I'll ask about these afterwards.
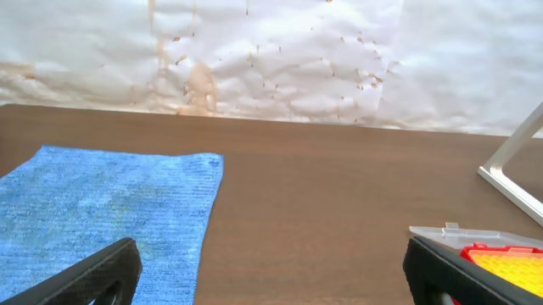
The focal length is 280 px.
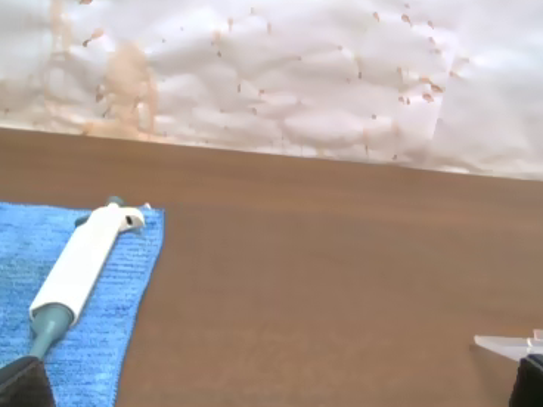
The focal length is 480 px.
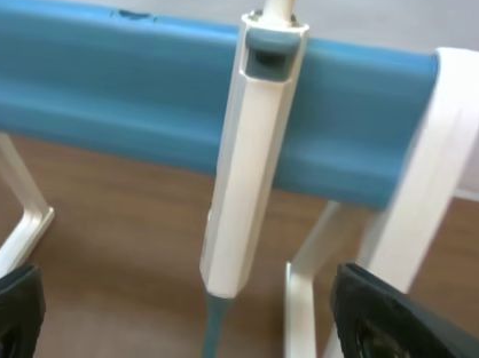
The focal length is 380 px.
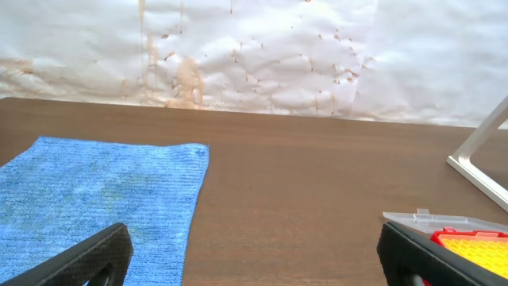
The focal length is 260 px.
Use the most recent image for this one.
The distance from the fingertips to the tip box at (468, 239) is 27.4 centimetres.
